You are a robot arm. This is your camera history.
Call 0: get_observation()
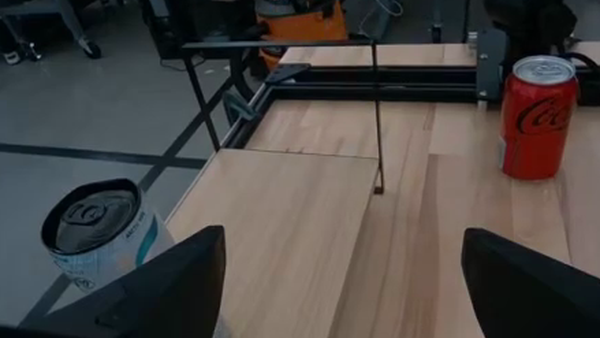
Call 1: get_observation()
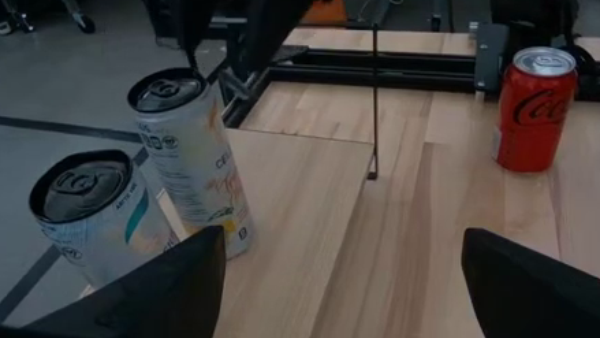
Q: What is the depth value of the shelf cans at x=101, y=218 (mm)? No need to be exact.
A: approx. 223 mm
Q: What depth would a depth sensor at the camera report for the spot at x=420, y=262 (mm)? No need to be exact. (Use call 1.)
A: approx. 407 mm
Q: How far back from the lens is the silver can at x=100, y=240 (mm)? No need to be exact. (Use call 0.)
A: approx. 227 mm
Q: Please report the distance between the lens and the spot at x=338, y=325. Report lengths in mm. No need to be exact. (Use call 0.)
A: approx. 383 mm
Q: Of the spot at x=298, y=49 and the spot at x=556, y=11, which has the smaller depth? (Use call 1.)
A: the spot at x=556, y=11
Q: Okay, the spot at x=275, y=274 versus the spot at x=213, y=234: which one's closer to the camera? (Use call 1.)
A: the spot at x=213, y=234
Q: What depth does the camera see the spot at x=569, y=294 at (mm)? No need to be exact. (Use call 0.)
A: approx. 70 mm
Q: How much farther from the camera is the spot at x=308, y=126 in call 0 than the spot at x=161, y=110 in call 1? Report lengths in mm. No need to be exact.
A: 348 mm
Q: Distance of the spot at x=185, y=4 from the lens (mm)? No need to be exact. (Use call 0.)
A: approx. 2885 mm
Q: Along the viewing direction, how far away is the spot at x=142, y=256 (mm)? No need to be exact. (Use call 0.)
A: approx. 240 mm
